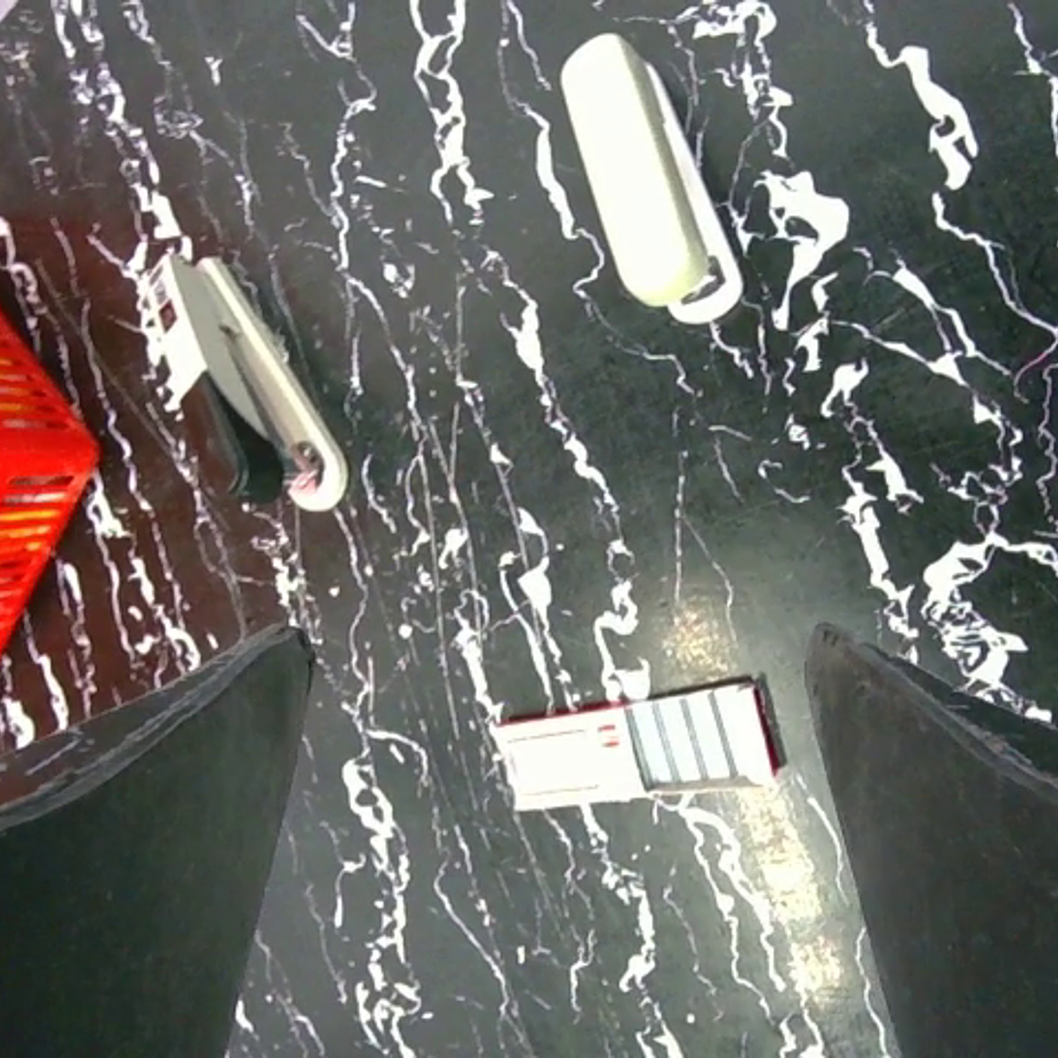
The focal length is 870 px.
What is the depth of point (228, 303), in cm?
44.6
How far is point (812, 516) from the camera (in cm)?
32.9
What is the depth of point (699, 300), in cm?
33.5
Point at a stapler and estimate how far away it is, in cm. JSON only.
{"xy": [261, 439], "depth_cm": 41.9}
